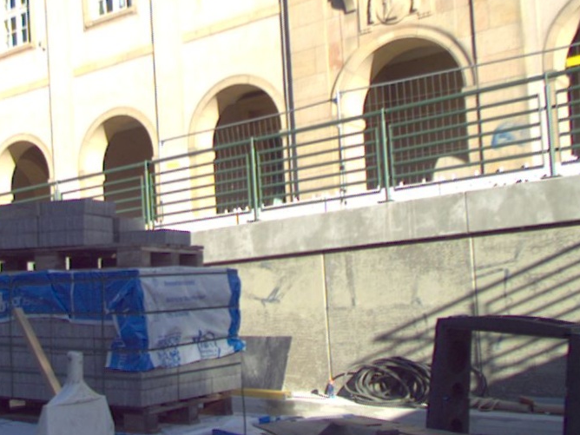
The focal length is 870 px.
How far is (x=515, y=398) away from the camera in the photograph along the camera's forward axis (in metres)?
10.3

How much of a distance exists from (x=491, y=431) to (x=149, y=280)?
6.89 m

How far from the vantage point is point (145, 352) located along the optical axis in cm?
403

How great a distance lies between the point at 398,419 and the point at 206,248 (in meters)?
6.22

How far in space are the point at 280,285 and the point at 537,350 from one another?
3.41 metres

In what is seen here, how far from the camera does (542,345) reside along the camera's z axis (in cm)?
1051

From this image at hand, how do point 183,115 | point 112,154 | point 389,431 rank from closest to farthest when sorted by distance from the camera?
point 389,431, point 183,115, point 112,154

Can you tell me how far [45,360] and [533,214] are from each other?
7.87 meters

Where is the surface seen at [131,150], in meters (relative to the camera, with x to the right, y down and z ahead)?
(-4.37, -1.80, 23.65)

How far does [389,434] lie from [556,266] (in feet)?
8.63

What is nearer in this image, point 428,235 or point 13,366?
point 13,366

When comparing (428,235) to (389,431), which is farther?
(428,235)

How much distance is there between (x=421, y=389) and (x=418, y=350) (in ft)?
1.59

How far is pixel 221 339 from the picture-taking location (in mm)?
4547

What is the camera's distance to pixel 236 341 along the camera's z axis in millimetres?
4625

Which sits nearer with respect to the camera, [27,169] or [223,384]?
[223,384]

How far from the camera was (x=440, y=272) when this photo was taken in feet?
36.6

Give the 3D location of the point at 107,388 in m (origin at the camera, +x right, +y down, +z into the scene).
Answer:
(-2.77, 2.53, 12.81)

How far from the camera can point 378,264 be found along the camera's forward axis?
11576 millimetres

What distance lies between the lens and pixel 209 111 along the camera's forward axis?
768 inches

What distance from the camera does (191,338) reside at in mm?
4293

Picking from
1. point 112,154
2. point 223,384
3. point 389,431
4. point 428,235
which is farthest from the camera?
point 112,154

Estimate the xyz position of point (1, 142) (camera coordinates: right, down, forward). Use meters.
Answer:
(-7.63, -1.97, 22.20)
